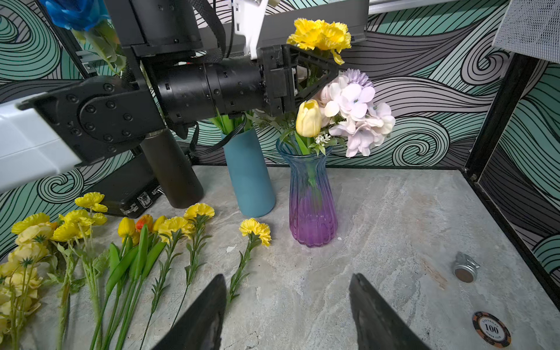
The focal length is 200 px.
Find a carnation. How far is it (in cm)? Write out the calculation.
Location: (318, 33)
Edge pixels: (294, 25), (350, 47)
Span in pixels = sqrt((350 - 294)^2 + (47 - 25)^2) = 60 px
Actual span: about 7.1 cm
Depth = focal length * actual span / span in pixels = 200 * 7.1 / 60 = 23.7 cm
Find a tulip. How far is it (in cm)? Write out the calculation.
Location: (307, 117)
Edge pixels: (296, 117), (322, 119)
Span in pixels = sqrt((322 - 296)^2 + (119 - 117)^2) = 26 px
Actual span: about 3.3 cm
Depth = focal length * actual span / span in pixels = 200 * 3.3 / 26 = 25.4 cm
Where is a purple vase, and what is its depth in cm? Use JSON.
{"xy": [311, 218], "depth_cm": 37.9}
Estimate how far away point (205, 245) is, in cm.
47.1
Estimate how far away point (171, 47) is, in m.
0.19
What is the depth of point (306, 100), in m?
0.24
